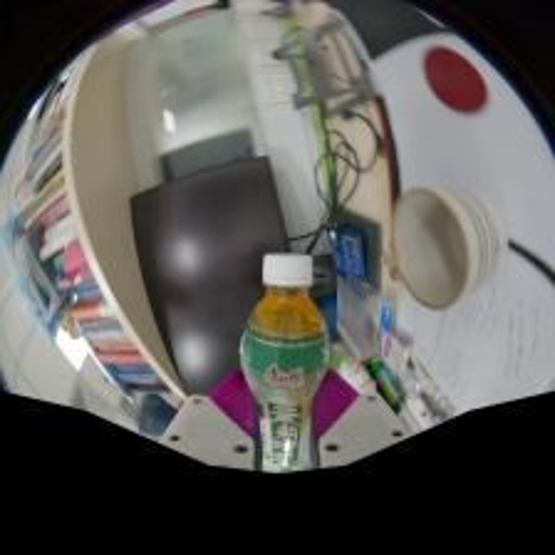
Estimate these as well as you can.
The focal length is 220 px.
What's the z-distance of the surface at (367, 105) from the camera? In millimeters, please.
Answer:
229 mm
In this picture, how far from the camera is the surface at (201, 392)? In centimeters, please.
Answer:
45.2 cm
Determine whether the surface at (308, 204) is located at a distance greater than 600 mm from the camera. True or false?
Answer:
False
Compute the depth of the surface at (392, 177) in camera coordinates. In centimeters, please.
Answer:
25.1 cm
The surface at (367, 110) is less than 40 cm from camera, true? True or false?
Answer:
True
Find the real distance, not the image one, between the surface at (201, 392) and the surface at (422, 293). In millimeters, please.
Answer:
508 mm
